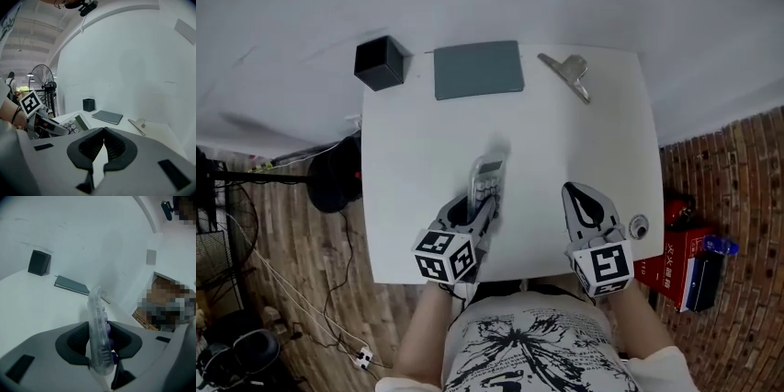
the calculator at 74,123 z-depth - 0.20 metres
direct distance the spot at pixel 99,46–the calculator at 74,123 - 0.80 metres
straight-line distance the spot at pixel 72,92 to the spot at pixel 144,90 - 0.99 metres
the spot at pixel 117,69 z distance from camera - 0.46 metres
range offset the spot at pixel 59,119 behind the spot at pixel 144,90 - 0.08 metres
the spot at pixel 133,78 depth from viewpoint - 0.39 metres
